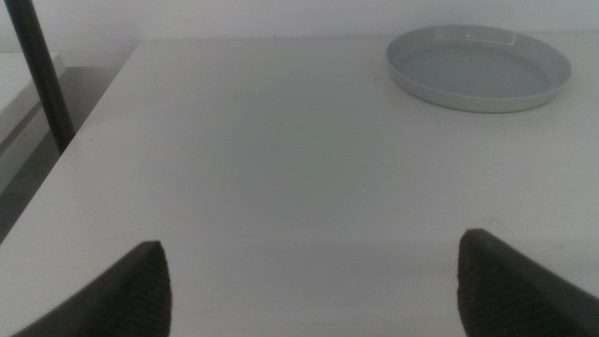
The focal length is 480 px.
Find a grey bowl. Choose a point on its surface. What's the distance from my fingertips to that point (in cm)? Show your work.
Where the fingertips would meet: at (322, 264), depth ≈ 11.9 cm
Grey bowl: at (479, 66), depth ≈ 54.0 cm
Forward = object depth - fingertip depth = 54.0 - 11.9 = 42.1 cm
Right of the fingertips ≈ 19.1 cm
Down from the fingertips ≈ -12.2 cm
Distance = sqrt(forward^2 + right^2 + down^2) = sqrt(42.1^2 + 19.1^2 + (-12.2)^2) = 47.8 cm
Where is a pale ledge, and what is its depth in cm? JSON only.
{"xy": [7, 116], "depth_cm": 49.3}
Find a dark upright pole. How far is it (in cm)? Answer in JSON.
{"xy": [33, 53], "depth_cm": 39.5}
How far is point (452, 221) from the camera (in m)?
0.334
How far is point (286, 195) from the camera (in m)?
0.362
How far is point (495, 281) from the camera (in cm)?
9.8
